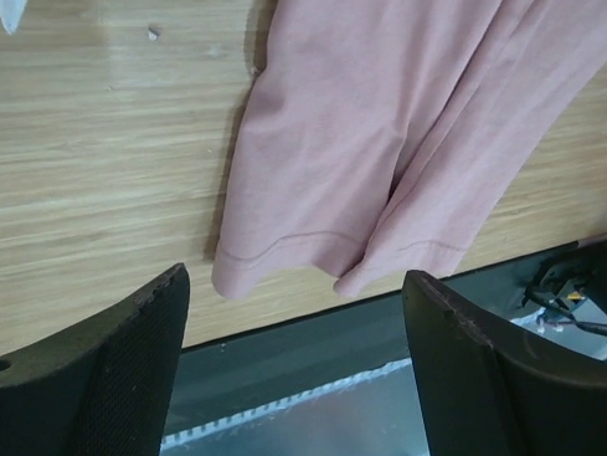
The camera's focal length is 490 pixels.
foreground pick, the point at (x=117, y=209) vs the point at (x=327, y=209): point at (x=117, y=209)
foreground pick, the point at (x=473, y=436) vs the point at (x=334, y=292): point at (x=473, y=436)
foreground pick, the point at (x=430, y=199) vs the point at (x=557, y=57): point at (x=557, y=57)
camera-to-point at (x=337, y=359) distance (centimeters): 42.3
